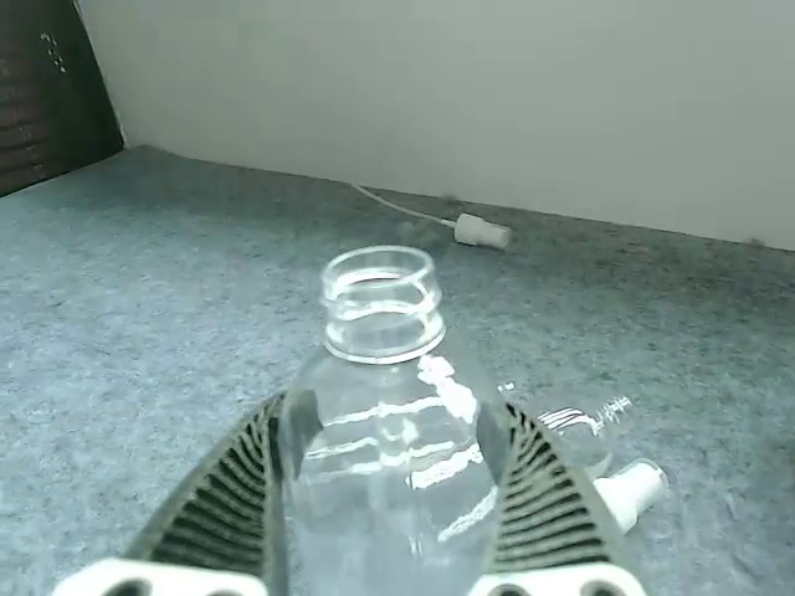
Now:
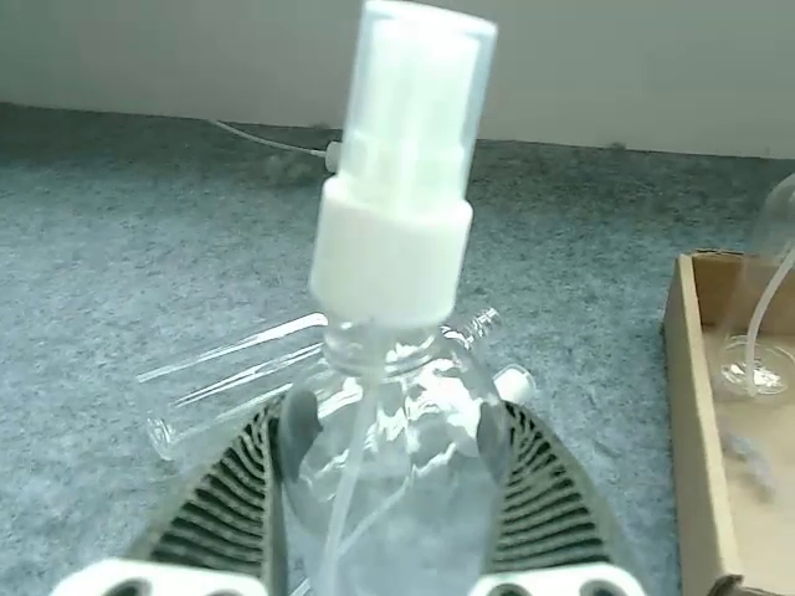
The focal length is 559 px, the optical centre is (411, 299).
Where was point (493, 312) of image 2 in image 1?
[626, 401]
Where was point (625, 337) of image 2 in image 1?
[766, 446]
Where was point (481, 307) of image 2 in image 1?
[612, 394]
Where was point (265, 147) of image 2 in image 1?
[397, 212]
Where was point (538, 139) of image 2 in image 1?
[669, 228]
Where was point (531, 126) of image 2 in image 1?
[663, 214]
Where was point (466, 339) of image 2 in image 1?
[596, 424]
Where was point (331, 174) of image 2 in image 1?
[458, 243]
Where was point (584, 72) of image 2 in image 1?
[726, 167]
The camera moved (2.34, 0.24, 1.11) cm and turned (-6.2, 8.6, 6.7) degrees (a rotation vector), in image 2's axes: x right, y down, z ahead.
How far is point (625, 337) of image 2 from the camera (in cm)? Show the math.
Match in image 1: (766, 446)
Lens distortion: small
Corrected for the turn = (766, 446) rotated by (6.2, -8.6, -6.7) degrees = (663, 341)
Disparity in x = 663 - 625 = 38 px
Pixels from centre = 663 - 411 = 252 px
Depth = (focal length * move right - pixels from centre * move ahead) / disparity = (559 * 2.34 - 252 * 1.11) / 38 = (1308.06 - 279.72) / 38 = 1028.34 / 38 = 27.1 cm
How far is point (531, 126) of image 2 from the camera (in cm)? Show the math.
Match in image 1: (663, 214)
Lens distortion: small
Corrected for the turn = (663, 214) rotated by (6.2, -8.6, -6.7) degrees = (558, 134)
Disparity in x = 558 - 531 = 27 px
Pixels from centre = 558 - 411 = 147 px
Depth = (focal length * move right - pixels from centre * move ahead) / disparity = (559 * 2.34 - 147 * 1.11) / 27 = (1308.06 - 163.17) / 27 = 1144.89 / 27 = 42.4 cm
